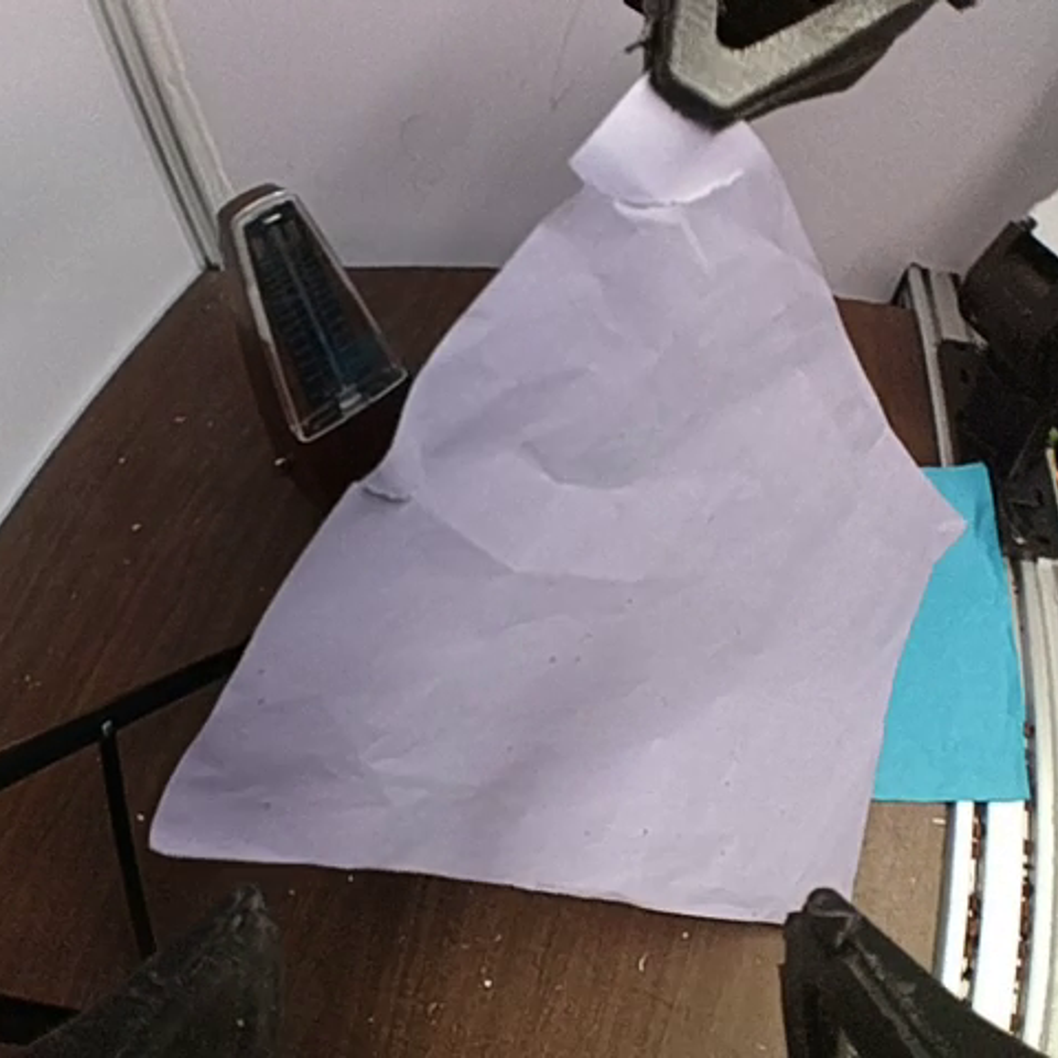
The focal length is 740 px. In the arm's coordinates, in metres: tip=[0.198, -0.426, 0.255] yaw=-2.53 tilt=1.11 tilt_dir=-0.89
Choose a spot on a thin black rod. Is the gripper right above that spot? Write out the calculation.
Thin black rod: at (115, 792)
Spot straight below the gripper: (605, 1019)
Error right in the picture: about -0.188 m
Error up in the picture: about 0.068 m
Picture right, in the arm's axes = (cos(yaw), sin(yaw)) = (cos(-2.53), sin(-2.53)) = (-0.819, -0.574)
Picture up, in the arm's axes = (-sin(yaw), cos(yaw)) = (0.574, -0.819)
Move = error right * picture right + error up * picture up = -0.188 * (-0.819, -0.574) + 0.068 * (0.574, -0.819) = (0.193, 0.052) m
Target = tip + move = (0.198, -0.426) + (0.193, 0.052) = (0.391, -0.374) m
Length of the move = sqrt(0.193^2 + 0.052^2) = 0.200 m
Lined up (within 0.02 m)? 0.200 >= 0.02, so no
